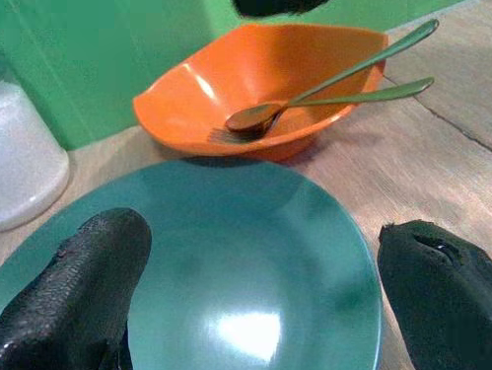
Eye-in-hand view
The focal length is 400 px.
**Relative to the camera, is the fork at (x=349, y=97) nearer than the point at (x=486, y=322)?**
nope

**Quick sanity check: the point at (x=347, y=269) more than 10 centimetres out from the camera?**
yep

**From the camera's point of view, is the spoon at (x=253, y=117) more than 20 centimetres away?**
yep

